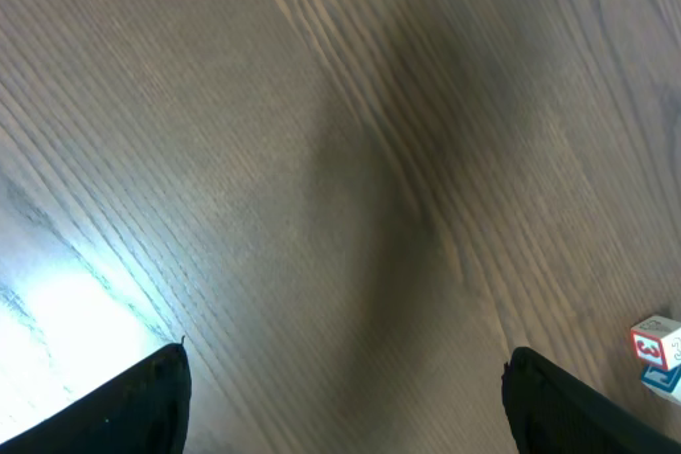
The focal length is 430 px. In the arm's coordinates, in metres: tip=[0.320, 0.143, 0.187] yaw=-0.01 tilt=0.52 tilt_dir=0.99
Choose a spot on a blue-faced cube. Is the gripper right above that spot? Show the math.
Blue-faced cube: at (679, 385)
Going straight down, the gripper lands at: (258, 258)
Error right in the picture ~ 0.341 m
Error up in the picture ~ -0.112 m
Picture right, in the arm's axes = (cos(yaw), sin(yaw)) = (cos(-0.01), sin(-0.01)) = (1.000, -0.010)
Picture up, in the arm's axes = (-sin(yaw), cos(yaw)) = (0.010, 1.000)
Move = error right * picture right + error up * picture up = 0.341 * (1.000, -0.010) + (-0.112) * (0.010, 1.000) = (0.340, -0.115) m
Goal = tip + move = (0.320, 0.143) + (0.340, -0.115) = (0.660, 0.028) m
Length of the move = sqrt(0.340**2 + (-0.115)**2) = 0.359 m
Lined up (within 0.02 m)? 0.359 >= 0.02, so no
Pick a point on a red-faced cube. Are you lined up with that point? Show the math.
Red-faced cube: at (660, 335)
Going straight down, the gripper lands at: (258, 258)
Error right in the picture ~ 0.325 m
Error up in the picture ~ -0.070 m
Picture right, in the arm's axes = (cos(yaw), sin(yaw)) = (cos(-0.01), sin(-0.01)) = (1.000, -0.010)
Picture up, in the arm's axes = (-sin(yaw), cos(yaw)) = (0.010, 1.000)
Move = error right * picture right + error up * picture up = 0.325 * (1.000, -0.010) + (-0.070) * (0.010, 1.000) = (0.324, -0.073) m
Goal = tip + move = (0.320, 0.143) + (0.324, -0.073) = (0.644, 0.070) m
Length of the move = sqrt(0.324**2 + (-0.073)**2) = 0.332 m
Lined up (within 0.02 m)? 0.332 >= 0.02, so no
